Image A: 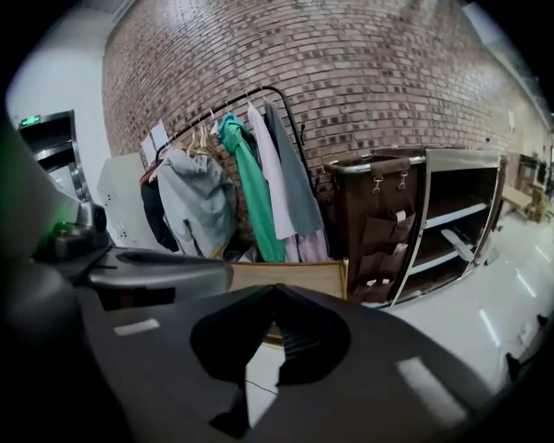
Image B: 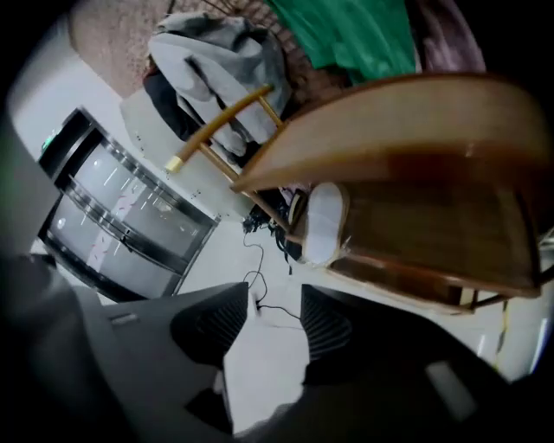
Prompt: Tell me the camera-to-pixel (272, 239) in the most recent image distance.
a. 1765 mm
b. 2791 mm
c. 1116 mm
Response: c.

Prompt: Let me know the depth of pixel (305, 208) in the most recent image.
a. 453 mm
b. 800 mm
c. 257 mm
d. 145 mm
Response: a.

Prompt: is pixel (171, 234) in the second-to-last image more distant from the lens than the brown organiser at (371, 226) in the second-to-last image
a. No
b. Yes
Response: b.

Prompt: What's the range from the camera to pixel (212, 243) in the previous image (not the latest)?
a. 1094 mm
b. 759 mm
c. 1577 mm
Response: b.

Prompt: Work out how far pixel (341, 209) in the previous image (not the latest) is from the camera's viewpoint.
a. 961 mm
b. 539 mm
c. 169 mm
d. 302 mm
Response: b.

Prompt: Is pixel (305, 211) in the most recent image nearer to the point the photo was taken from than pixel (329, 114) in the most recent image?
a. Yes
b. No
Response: b.

